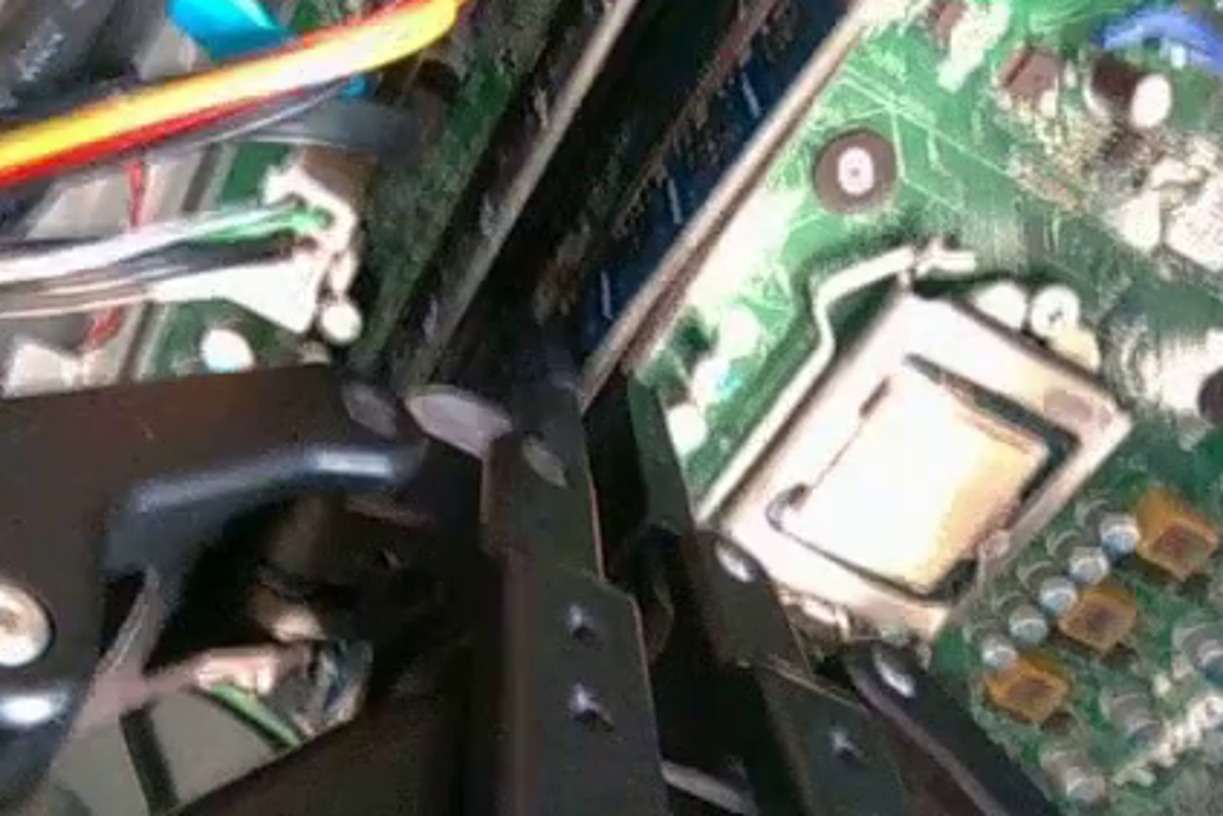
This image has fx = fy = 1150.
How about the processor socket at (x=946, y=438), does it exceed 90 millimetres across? no
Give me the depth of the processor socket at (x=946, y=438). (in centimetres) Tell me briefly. Seen from the camera, the processor socket at (x=946, y=438) lies at a depth of 18.0 centimetres.
